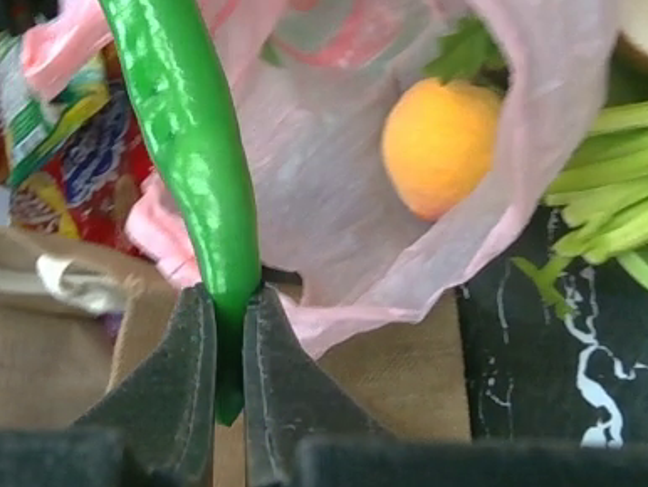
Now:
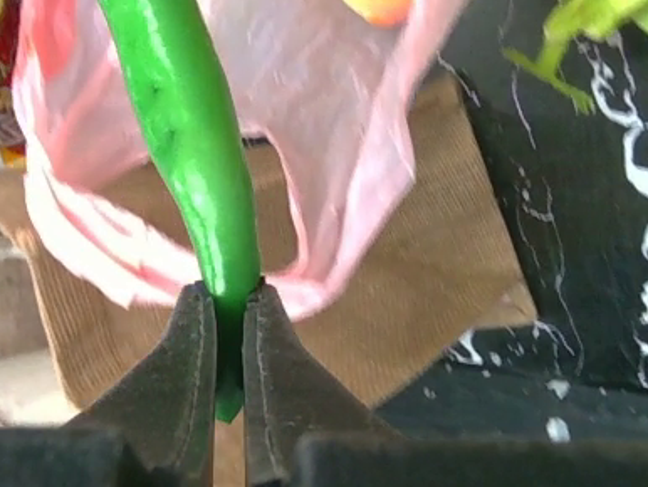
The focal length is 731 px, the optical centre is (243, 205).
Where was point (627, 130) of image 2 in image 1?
[584, 346]
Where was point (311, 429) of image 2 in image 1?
on the gripper
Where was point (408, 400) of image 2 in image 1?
out of view
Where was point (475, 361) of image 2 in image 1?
out of view
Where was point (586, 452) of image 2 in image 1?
on the gripper
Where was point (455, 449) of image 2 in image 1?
on the gripper
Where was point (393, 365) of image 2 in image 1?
out of view
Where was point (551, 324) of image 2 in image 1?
out of view
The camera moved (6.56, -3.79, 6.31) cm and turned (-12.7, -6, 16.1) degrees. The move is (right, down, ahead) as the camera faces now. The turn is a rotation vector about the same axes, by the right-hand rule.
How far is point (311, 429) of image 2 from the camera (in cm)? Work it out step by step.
Same point in image 1: it moves with the camera, so can't triangulate
Depth ≈ 7.8 cm
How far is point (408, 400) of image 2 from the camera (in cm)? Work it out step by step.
Same point in image 1: out of view, so can't triangulate
Depth ≈ 50.3 cm
